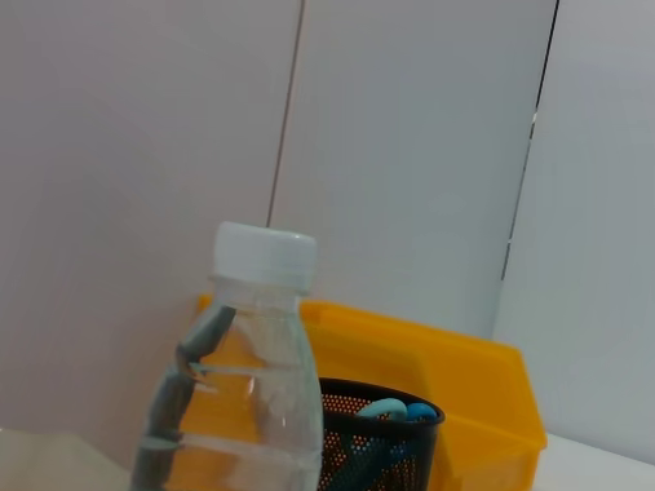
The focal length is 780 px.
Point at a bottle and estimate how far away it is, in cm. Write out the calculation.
Location: (228, 465)
Opposite edges: (148, 416), (321, 446)
Apparent span = sqrt((321 - 148)^2 + (446 - 416)^2) = 176 px
Actual span: about 5.5 cm
Distance from the camera = focal length * actual span / apparent span = 780 * 5.5 / 176 = 24.4 cm
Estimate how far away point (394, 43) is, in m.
0.664
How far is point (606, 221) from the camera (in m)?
0.861
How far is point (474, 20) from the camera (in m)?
0.757
